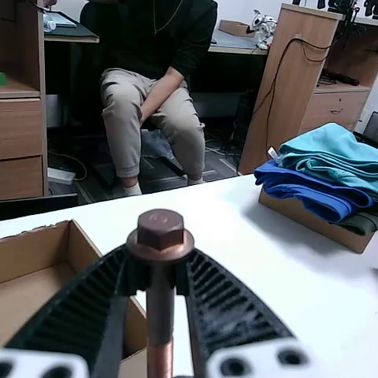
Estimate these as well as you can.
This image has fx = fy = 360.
depth order the bolt @ (x=159, y=235) vs the spot at (x=314, y=186) - farther ... The spot at (x=314, y=186).
the spot at (x=328, y=41) range from camera ... 141.7 centimeters.
far object the spot at (x=81, y=138) vs the spot at (x=265, y=279) ... The spot at (x=81, y=138).
real distance the spot at (x=265, y=279) to the bolt @ (x=159, y=235) ... 29.9 centimeters.
